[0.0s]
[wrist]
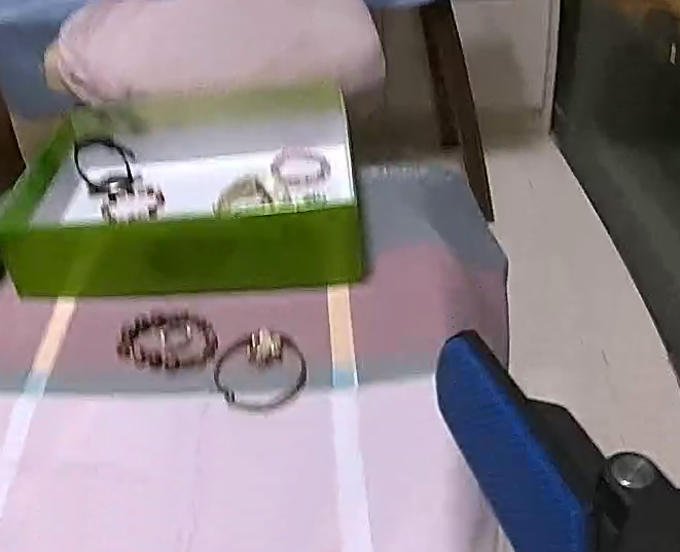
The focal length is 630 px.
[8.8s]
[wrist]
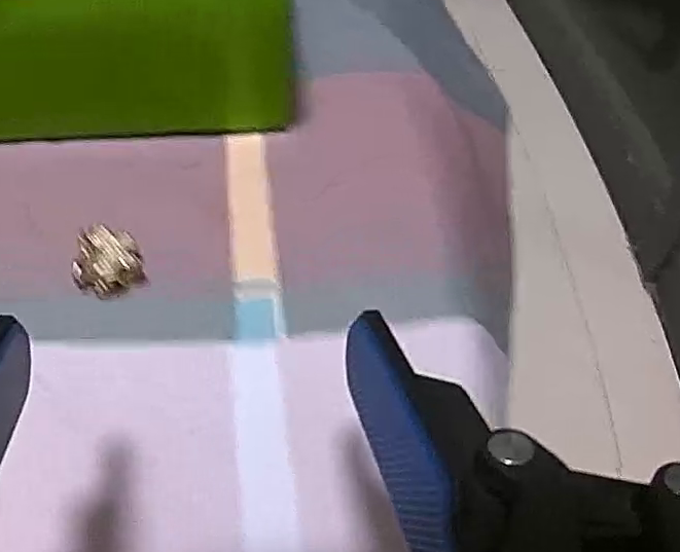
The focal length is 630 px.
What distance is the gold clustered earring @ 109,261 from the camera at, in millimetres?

Roughly 200 mm

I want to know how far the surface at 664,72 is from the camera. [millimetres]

Roughly 761 mm

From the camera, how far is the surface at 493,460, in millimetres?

Roughly 81 mm

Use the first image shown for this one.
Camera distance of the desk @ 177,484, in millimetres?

Roughly 340 mm

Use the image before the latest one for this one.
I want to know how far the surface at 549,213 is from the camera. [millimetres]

Roughly 1242 mm

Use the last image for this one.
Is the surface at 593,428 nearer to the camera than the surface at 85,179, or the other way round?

The surface at 85,179

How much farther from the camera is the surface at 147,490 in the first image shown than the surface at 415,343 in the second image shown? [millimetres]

131 mm

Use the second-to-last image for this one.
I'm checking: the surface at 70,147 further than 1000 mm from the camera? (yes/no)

No

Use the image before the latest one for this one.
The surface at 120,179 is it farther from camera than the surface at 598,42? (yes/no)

No

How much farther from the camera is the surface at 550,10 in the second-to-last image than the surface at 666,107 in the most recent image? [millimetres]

500 mm

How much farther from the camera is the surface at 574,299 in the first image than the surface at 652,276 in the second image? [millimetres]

275 mm

